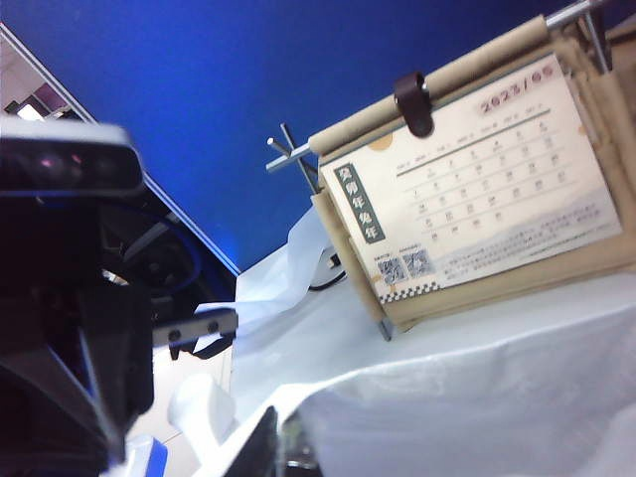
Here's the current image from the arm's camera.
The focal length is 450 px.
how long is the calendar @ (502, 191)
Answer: Probably 16.0 centimetres.
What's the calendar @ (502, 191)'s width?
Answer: The calendar @ (502, 191): about 11.1 centimetres.
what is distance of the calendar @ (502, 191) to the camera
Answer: It's about 27.7 centimetres away.
